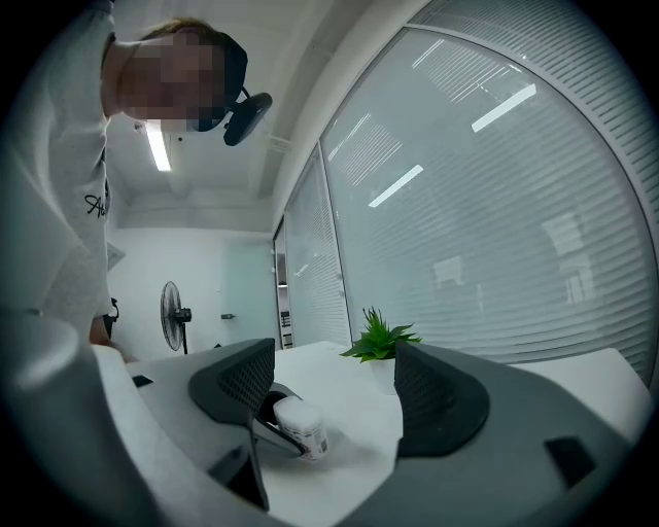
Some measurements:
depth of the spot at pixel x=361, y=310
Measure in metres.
0.705
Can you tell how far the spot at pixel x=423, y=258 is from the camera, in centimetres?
45.5
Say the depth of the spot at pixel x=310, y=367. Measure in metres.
0.527
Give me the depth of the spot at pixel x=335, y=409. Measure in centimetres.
26.7
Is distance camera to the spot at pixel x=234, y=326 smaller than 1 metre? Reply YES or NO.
NO
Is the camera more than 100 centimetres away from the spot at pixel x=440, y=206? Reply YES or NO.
NO
